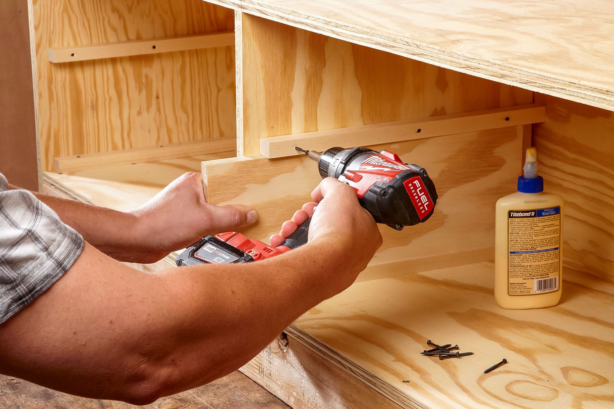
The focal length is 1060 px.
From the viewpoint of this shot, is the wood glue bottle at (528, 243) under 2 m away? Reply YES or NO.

YES

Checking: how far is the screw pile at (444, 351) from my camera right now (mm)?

about 1298 mm

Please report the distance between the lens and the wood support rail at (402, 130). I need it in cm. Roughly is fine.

about 145 cm

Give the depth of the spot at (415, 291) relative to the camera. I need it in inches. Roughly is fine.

about 58 in

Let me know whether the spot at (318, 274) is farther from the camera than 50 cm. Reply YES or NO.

YES

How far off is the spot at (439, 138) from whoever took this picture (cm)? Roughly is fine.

about 149 cm

